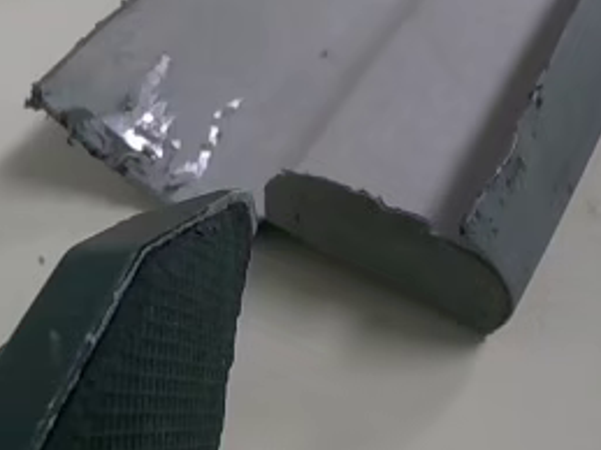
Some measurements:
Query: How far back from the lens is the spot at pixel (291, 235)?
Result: around 8.9 inches
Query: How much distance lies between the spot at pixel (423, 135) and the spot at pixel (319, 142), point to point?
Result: around 1.1 inches
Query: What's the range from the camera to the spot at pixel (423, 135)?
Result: around 9.2 inches
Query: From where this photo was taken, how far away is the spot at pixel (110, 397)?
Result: around 2.8 inches
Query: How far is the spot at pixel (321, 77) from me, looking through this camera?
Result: around 10.1 inches
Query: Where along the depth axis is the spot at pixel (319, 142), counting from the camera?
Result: around 9.4 inches
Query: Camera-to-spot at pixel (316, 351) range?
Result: around 8.1 inches
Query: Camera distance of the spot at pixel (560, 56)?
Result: around 8.4 inches
